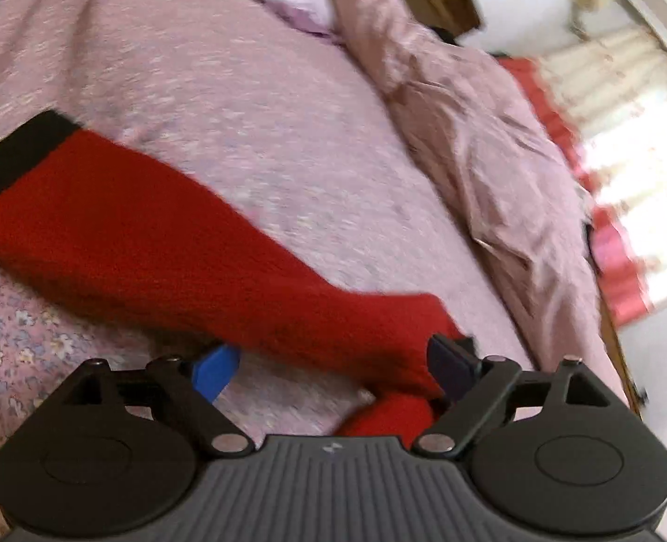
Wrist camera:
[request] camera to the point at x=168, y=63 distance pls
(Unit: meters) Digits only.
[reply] 0.221
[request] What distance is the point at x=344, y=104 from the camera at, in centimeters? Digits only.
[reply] 48.8
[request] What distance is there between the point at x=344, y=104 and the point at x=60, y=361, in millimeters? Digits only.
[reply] 495
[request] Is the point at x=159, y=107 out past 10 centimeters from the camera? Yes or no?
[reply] Yes
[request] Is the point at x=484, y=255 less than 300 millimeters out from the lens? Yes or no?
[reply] No
